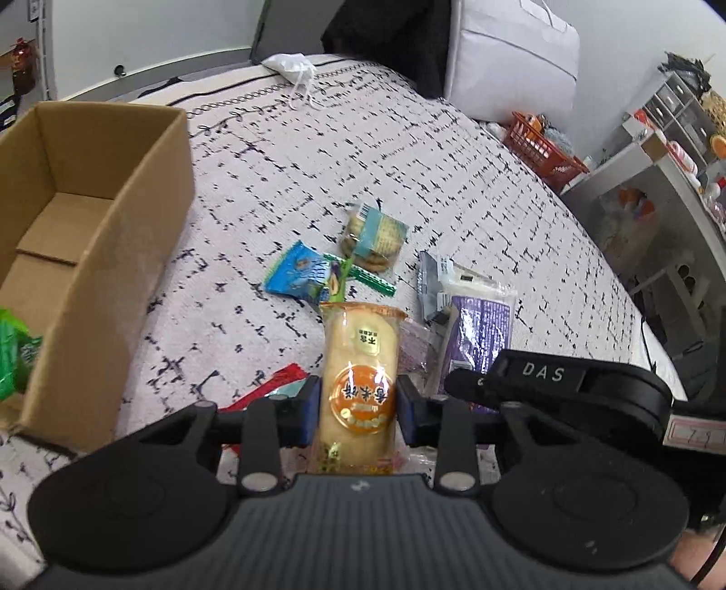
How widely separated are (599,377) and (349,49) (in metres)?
0.607

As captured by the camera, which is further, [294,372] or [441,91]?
[441,91]

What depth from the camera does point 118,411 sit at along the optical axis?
15.0cm

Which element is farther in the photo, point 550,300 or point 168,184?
point 550,300

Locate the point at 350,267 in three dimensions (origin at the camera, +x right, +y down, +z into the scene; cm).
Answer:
(-0.6, -2.6, 25.1)

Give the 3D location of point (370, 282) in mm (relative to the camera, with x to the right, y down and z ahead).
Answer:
(9, -16, 270)

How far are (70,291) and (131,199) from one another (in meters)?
0.060

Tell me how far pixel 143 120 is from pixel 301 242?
0.152 meters

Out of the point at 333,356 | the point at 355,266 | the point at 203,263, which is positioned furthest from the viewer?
the point at 355,266

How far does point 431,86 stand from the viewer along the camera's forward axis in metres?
0.461

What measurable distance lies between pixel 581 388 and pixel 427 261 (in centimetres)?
19.5

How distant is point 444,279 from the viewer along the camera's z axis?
0.877 feet

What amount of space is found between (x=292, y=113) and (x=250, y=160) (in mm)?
111

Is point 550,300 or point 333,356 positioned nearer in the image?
point 333,356

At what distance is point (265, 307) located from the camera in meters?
0.232

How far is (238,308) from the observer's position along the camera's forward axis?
0.224 metres

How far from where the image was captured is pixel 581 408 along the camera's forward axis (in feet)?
0.320

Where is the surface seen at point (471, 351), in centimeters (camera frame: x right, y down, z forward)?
(7.4, 3.2, 21.3)

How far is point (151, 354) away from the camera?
187 mm

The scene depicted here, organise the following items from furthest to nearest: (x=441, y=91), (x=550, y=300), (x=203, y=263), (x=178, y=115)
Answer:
(x=441, y=91)
(x=550, y=300)
(x=203, y=263)
(x=178, y=115)

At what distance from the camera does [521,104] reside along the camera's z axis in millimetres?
509

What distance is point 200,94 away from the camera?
314 mm

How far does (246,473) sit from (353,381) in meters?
0.074
